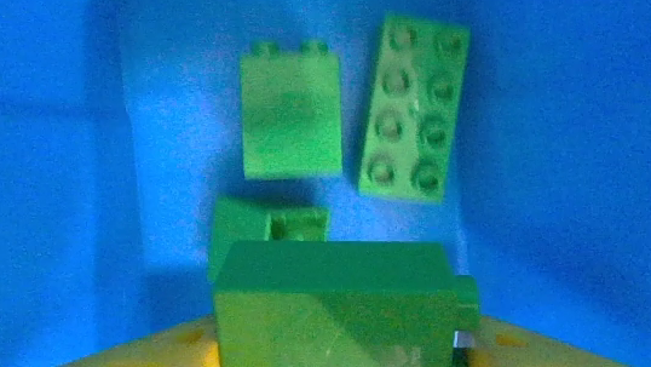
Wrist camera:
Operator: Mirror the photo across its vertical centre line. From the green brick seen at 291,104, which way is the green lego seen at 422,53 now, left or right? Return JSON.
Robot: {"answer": "left"}
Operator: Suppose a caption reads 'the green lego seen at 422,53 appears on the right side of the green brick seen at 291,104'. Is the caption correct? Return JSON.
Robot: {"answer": "yes"}
